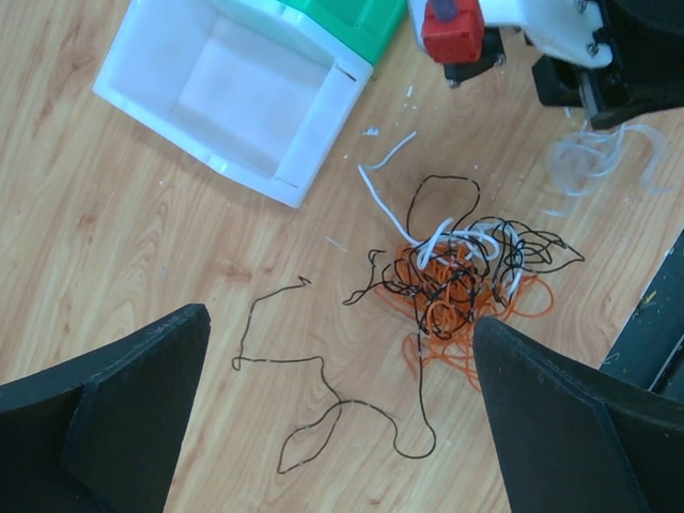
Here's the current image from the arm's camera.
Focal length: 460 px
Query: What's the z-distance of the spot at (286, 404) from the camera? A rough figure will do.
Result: 39 cm
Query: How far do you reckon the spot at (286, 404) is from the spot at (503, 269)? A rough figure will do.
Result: 21 cm
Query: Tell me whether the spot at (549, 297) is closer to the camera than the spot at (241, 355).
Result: Yes
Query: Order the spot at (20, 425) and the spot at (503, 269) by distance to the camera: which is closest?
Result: The spot at (20, 425)
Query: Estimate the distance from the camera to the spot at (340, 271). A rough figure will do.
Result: 38 cm
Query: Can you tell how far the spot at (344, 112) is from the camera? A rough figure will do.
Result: 34 cm
